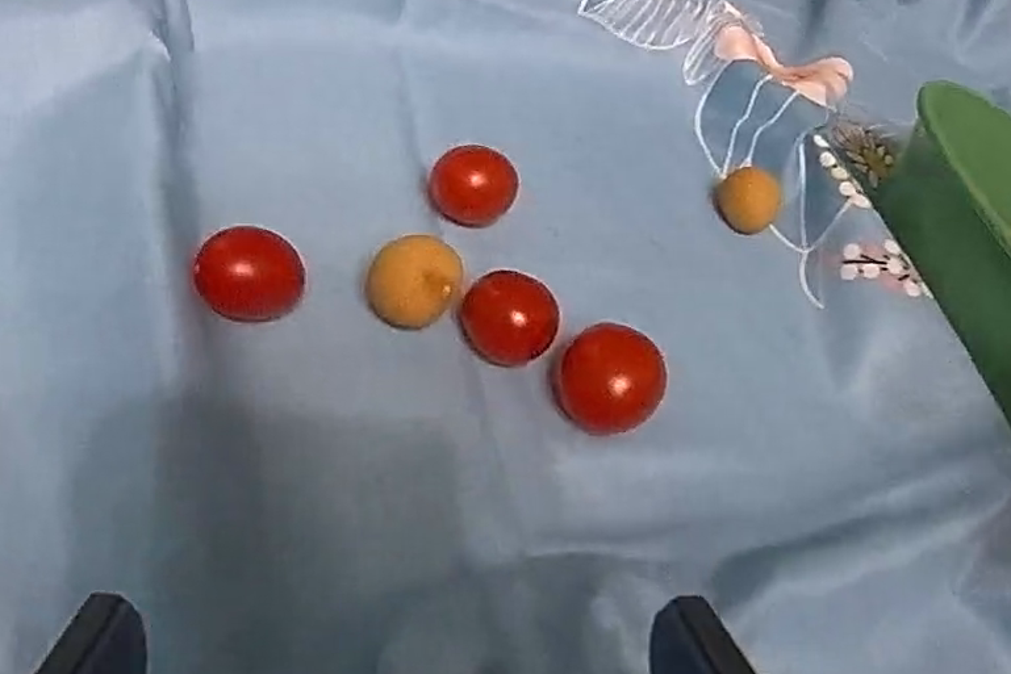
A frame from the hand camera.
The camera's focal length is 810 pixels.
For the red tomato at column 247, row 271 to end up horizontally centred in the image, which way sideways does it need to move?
Right.
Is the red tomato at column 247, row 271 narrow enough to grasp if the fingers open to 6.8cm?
Yes.
